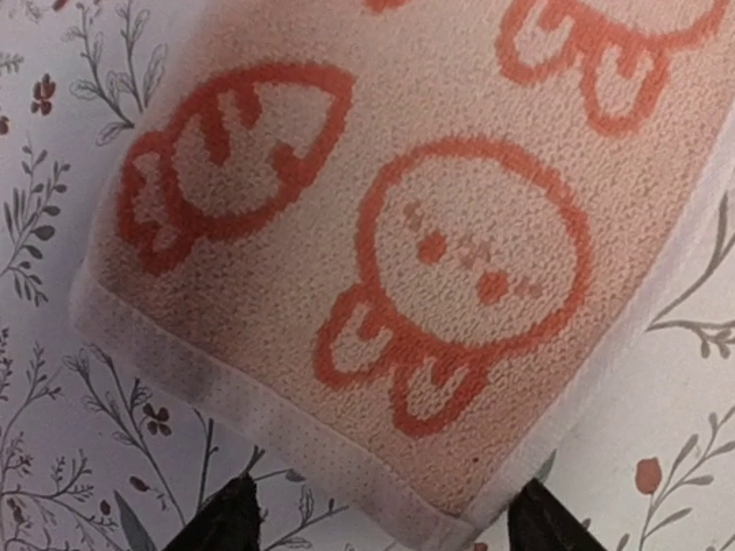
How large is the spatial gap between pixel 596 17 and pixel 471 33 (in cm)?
2.9

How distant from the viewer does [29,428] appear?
6.32 inches

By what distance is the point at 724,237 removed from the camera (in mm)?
85

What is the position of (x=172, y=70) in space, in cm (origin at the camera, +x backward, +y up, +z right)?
(-11.3, 5.7, -5.5)

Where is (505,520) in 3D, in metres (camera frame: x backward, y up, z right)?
(-0.107, -0.065, 0.036)

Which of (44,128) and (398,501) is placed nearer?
(398,501)

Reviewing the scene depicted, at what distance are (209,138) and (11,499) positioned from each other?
0.229 meters

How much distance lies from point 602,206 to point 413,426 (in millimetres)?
63

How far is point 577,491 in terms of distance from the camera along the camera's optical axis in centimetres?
10.1

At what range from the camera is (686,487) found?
9.3 centimetres

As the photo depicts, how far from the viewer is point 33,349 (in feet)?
0.496

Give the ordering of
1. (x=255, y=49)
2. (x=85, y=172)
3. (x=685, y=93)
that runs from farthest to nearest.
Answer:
(x=85, y=172) → (x=255, y=49) → (x=685, y=93)

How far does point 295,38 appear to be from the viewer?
0.325 ft

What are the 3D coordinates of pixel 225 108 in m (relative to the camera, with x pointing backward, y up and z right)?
(-0.103, 0.040, -0.034)

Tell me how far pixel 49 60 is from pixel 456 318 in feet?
0.552

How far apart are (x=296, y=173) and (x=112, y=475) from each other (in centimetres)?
13.4

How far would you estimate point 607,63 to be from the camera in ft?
0.275

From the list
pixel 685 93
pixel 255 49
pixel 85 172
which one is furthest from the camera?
pixel 85 172

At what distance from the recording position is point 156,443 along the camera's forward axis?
0.447 feet

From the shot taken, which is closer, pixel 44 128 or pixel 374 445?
pixel 374 445

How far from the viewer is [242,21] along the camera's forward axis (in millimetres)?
103

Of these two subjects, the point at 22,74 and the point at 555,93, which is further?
the point at 22,74

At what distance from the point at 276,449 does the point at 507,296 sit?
7.1 cm
